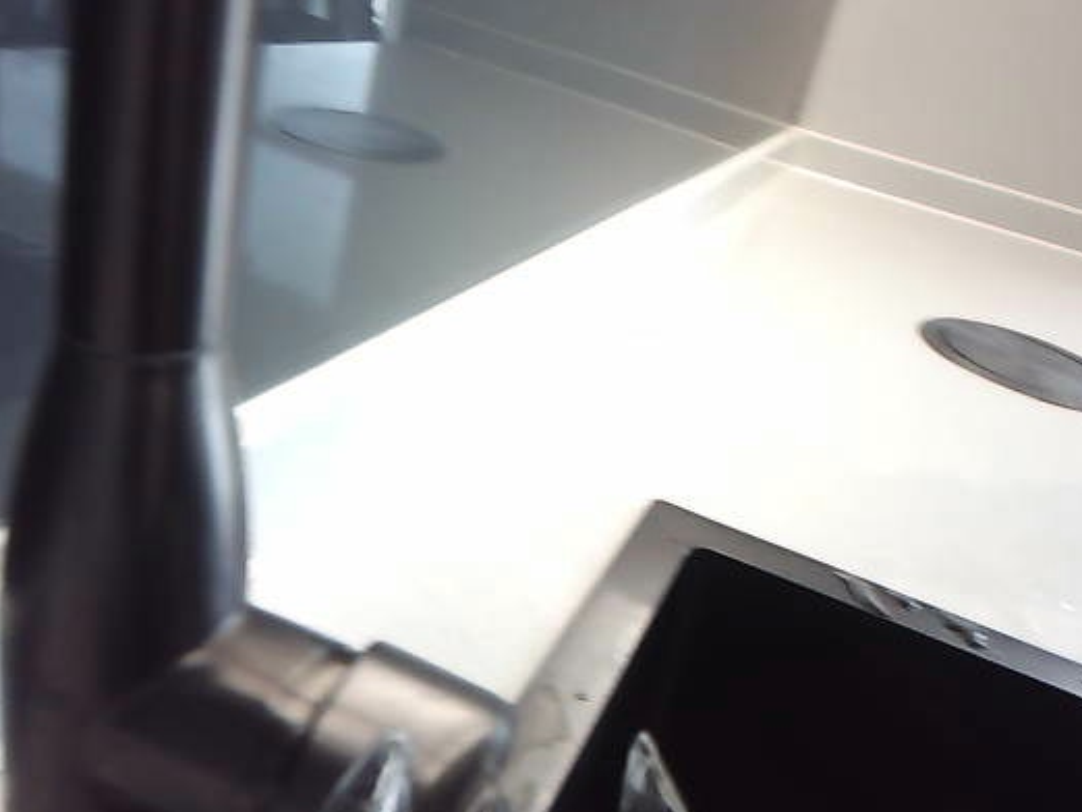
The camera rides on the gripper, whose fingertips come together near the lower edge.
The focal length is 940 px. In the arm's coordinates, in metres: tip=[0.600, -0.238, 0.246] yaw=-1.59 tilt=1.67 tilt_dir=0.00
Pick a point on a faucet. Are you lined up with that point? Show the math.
Faucet: pixel (191, 732)
Going straight down, the gripper lands: below the picture
Offset right in the picture: about -0.055 m
Offset up in the picture: about 0.051 m
Picture right, in the arm's axes = (cos(yaw), sin(yaw)) = (cos(-1.59), sin(-1.59)) = (-0.019, -1.000)
Picture up, in the arm's axes = (-sin(yaw), cos(yaw)) = (1.000, -0.019)
Move = offset right * picture right + offset up * picture up = -0.055 * (-0.019, -1.000) + 0.051 * (1.000, -0.019) = (0.052, 0.054) m
Target = tip + move = (0.600, -0.238) + (0.052, 0.054) = (0.652, -0.184) m
Length of the move = sqrt(0.052^2 + 0.054^2) = 0.075 m
Lined up (within 0.02 m)? 0.075 >= 0.02, so no
